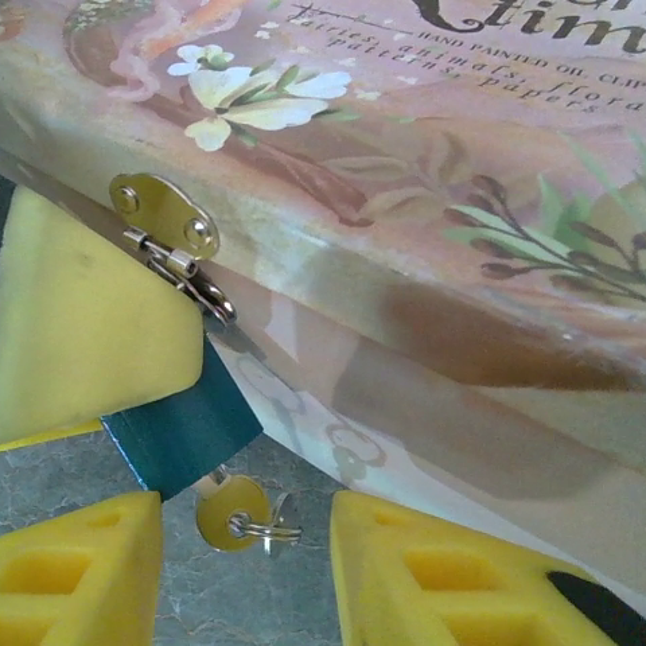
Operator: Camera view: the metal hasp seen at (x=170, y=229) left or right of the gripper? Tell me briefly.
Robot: Going by the photo, left.
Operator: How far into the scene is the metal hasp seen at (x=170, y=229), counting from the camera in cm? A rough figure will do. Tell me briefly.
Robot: Around 9 cm.
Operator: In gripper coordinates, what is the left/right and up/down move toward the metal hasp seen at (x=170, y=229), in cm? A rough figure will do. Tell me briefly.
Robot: It's 1 cm to the left and 5 cm up.
